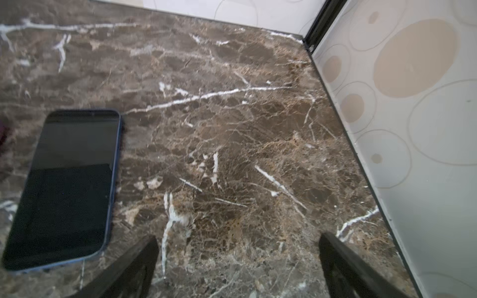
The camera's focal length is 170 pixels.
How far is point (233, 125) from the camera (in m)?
0.245
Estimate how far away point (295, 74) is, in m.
0.331
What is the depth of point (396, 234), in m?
0.286
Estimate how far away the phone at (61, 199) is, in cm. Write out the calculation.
Real size: about 14.4 cm
Edge pixels: (53, 266), (73, 110)
Size in the image = sqrt((73 - 53)^2 + (266 - 110)^2) = 157 px
Distance from the camera = focal length * real size / size in the image = 170 * 14.4 / 157 = 15.6 cm
